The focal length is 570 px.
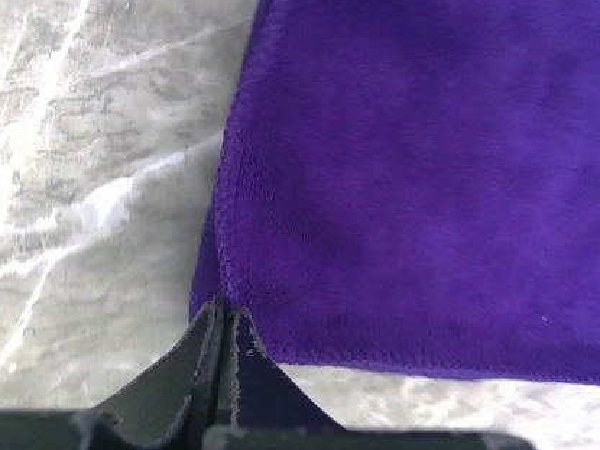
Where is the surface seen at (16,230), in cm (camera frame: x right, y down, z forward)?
(-8.0, 0.2, 15.3)

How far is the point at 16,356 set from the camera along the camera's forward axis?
16.8cm

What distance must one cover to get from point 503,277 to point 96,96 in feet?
0.53

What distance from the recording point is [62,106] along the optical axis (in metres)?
0.14

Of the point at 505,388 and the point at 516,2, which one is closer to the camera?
the point at 516,2

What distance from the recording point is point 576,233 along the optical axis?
22.8 centimetres

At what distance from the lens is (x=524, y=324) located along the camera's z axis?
0.776 ft

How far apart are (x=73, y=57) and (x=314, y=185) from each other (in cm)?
7.8

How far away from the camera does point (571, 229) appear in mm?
225

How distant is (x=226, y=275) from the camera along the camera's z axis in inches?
6.67

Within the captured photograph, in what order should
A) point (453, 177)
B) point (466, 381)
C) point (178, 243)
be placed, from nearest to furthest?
point (178, 243)
point (453, 177)
point (466, 381)

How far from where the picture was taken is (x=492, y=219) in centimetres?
20.8

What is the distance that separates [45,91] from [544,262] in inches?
7.41

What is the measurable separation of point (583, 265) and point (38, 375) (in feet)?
0.69

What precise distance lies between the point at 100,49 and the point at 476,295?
6.25 inches

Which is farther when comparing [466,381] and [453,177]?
[466,381]

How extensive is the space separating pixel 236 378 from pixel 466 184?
0.13 metres

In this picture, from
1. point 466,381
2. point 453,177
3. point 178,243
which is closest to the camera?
point 178,243

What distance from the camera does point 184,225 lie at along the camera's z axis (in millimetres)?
172

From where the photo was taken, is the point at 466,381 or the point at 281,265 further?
the point at 466,381

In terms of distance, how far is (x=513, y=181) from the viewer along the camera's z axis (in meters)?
0.20

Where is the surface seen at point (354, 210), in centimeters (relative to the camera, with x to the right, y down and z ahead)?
(1.7, -0.4, 18.5)

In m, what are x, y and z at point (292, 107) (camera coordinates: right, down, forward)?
(-0.002, -0.033, 0.164)
